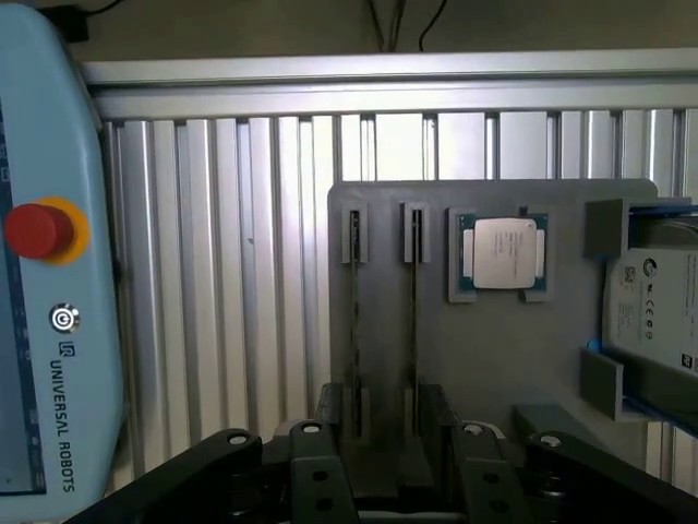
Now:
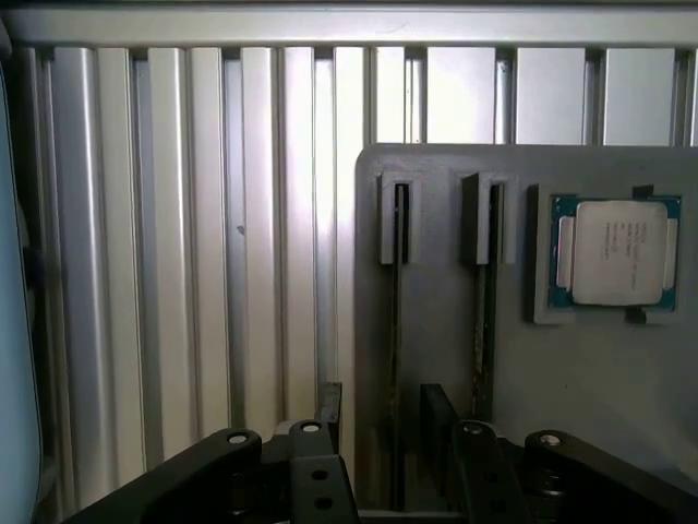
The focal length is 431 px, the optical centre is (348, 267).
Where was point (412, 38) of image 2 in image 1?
[364, 109]
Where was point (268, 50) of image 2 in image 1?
[267, 119]
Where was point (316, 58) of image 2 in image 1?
[300, 123]
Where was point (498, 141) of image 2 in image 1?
[426, 176]
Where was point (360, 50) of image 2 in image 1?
[330, 117]
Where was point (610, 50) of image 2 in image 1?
[502, 113]
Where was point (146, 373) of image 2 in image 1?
[187, 342]
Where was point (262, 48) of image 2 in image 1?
[263, 118]
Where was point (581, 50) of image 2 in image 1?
[482, 114]
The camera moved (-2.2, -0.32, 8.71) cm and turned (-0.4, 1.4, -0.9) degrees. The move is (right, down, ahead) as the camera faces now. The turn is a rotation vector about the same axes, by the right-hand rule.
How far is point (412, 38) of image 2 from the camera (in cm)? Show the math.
Match in image 1: (364, 109)
Lens distortion: small
With the camera's turn undone = (364, 109) rotated by (0.4, -1.4, 0.9) degrees = (356, 106)
Shift in y = 106 - 38 = 68 px
Pixels from centre = 106 - 267 = -161 px
Depth = (focal length * move down - pixels from centre * move ahead) / shift = (431 * (-0.32) - (-161) * 8.71) / 68 = (-137.92 - (-1402.31)) / 68 = 1264.39 / 68 = 18.6 cm
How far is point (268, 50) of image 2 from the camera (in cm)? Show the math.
Match in image 1: (267, 119)
Lens distortion: small
With the camera's turn undone = (267, 119) rotated by (0.4, -1.4, 0.9) degrees = (258, 114)
Shift in y = 114 - 50 = 64 px
Pixels from centre = 114 - 267 = -153 px
Depth = (focal length * move down - pixels from centre * move ahead) / shift = (431 * (-0.32) - (-153) * 8.71) / 64 = (-137.92 - (-1332.63)) / 64 = 1194.71 / 64 = 18.7 cm
